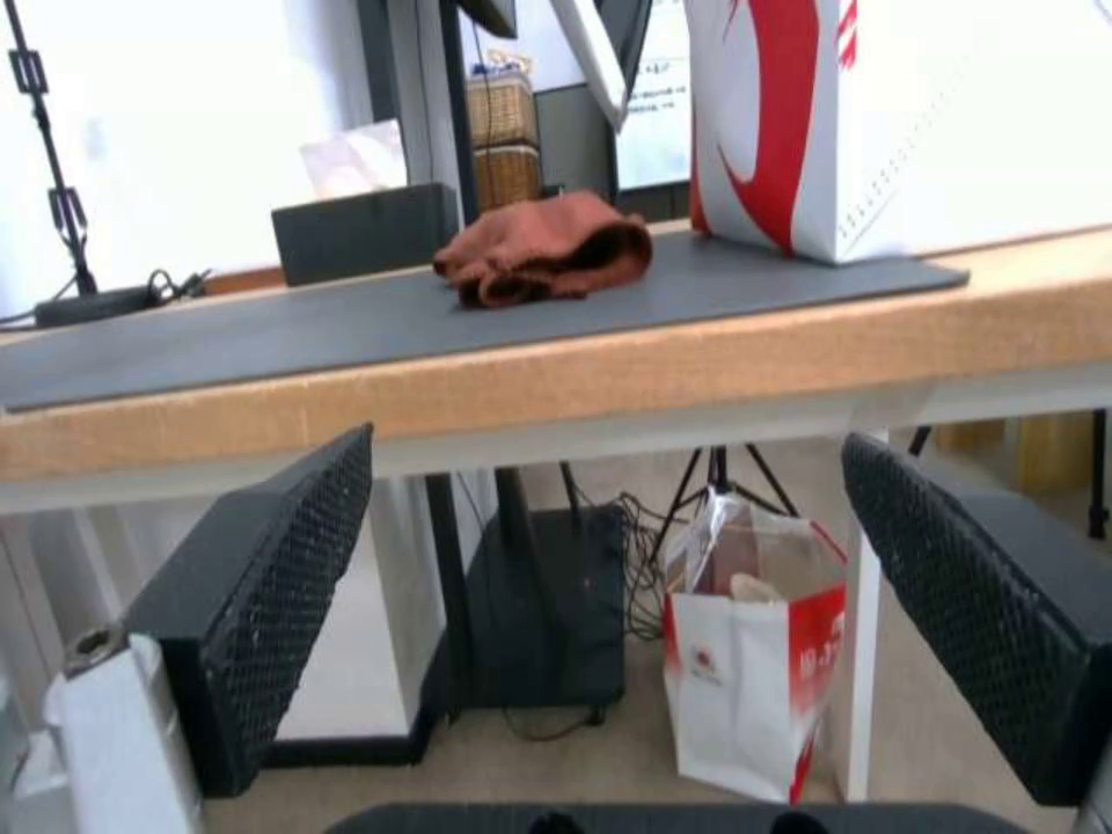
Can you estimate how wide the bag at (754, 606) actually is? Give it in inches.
The width of the bag at (754, 606) is 10.9in.
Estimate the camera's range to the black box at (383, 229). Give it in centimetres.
The black box at (383, 229) is at a depth of 74.0cm.
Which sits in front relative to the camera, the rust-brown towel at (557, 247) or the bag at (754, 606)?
Of the rust-brown towel at (557, 247) and the bag at (754, 606), nearest the camera position is the rust-brown towel.
